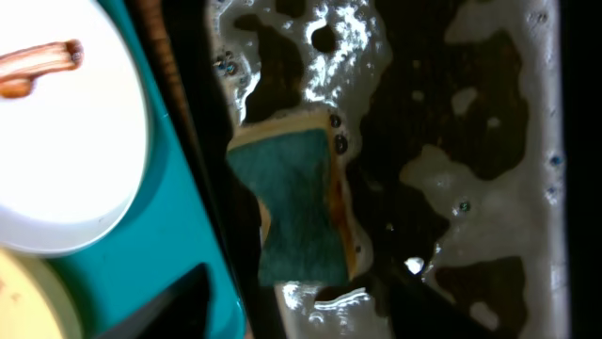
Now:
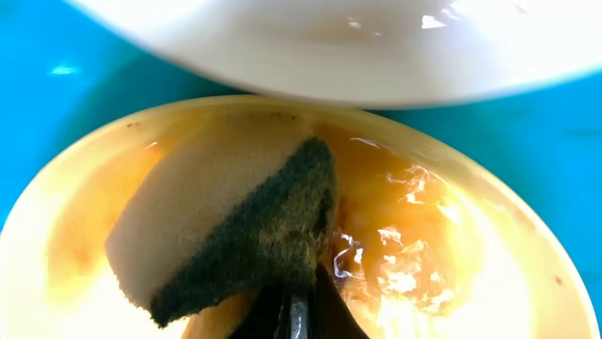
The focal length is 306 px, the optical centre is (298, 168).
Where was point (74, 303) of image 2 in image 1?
out of view
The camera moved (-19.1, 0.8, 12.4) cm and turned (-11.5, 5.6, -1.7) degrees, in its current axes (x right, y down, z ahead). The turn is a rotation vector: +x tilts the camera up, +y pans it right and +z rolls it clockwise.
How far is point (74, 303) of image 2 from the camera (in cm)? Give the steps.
Match in image 1: out of view, so can't triangulate
Depth by eye ≈ 11.8 cm
